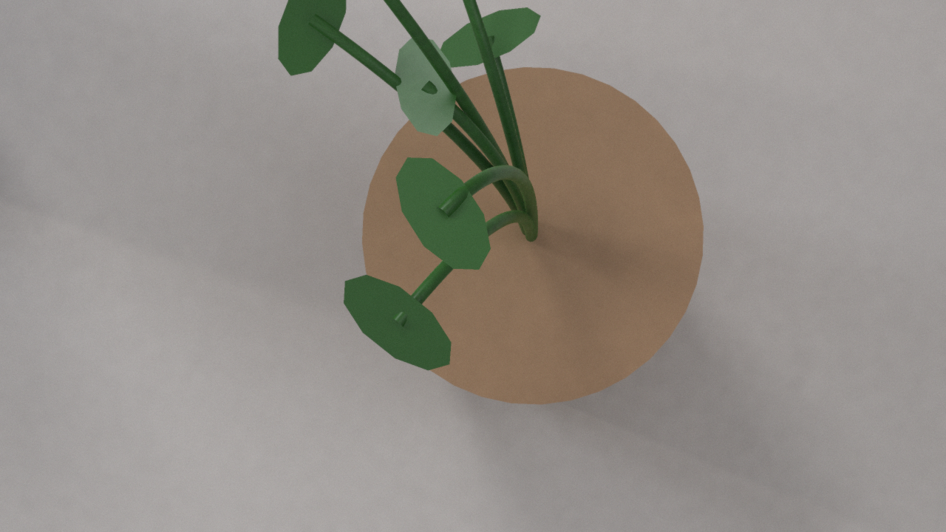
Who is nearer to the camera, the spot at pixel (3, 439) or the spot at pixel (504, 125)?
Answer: The spot at pixel (504, 125).
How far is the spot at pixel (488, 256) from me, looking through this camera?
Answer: Approx. 857 millimeters.
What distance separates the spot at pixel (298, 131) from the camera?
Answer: Approx. 973 millimeters.
